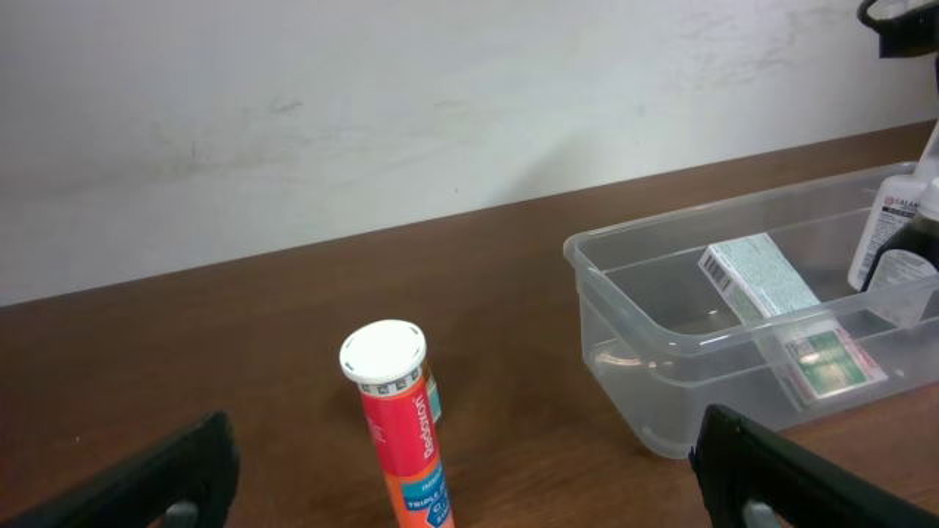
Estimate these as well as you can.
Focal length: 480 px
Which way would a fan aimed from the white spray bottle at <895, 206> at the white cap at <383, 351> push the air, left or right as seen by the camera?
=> left
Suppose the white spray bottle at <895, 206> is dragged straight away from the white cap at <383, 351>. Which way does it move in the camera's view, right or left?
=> right
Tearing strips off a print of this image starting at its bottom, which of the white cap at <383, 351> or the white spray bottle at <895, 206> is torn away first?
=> the white cap
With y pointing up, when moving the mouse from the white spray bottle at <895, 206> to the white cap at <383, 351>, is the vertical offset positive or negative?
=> negative
